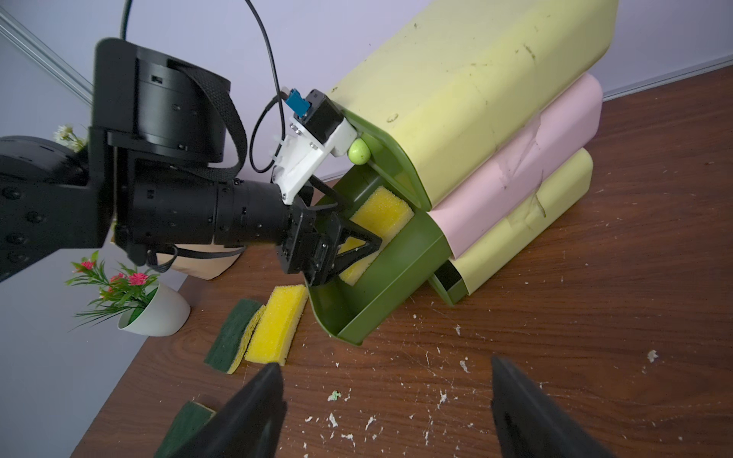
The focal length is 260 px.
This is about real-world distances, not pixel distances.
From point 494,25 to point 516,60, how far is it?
0.04 metres

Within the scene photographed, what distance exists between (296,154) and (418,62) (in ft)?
0.44

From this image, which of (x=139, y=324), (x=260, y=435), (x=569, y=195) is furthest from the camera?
(x=139, y=324)

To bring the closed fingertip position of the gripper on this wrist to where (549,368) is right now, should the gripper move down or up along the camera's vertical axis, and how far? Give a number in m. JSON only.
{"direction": "down", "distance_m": 0.078}

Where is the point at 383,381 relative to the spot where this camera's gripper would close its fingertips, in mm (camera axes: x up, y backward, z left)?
(-123, -218, -8)

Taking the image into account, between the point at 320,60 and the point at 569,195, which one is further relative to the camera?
the point at 320,60

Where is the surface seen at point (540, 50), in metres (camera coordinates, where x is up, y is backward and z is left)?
(0.119, -0.183, -0.117)

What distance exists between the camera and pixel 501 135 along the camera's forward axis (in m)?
0.20

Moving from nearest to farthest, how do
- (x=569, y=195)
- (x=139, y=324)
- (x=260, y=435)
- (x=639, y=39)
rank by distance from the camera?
(x=260, y=435) → (x=569, y=195) → (x=639, y=39) → (x=139, y=324)

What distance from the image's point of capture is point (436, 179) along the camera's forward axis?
19.2cm

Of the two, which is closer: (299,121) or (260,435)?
(260,435)

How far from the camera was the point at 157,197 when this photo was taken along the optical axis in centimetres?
18.5

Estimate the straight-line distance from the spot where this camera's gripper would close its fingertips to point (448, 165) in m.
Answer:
0.14

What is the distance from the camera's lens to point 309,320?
16.72 inches

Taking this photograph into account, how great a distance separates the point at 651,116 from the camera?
0.37m

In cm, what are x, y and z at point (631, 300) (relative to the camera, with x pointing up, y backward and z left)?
(-6.8, -25.5, -25.5)

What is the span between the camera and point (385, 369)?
0.32 metres

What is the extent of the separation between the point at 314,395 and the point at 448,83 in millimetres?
366

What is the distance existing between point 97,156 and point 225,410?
0.18 m

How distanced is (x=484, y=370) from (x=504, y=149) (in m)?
0.21

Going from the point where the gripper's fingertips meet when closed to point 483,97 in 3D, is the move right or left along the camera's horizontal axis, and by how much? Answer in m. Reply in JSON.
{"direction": "right", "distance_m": 0.075}

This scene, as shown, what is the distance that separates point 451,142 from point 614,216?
0.883 ft

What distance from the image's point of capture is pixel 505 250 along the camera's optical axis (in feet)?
0.95

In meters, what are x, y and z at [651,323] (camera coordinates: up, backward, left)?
(-0.084, -0.239, -0.258)

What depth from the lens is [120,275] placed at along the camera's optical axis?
19.82 inches

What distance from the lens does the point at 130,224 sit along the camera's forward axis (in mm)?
181

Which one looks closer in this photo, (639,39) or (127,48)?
(127,48)
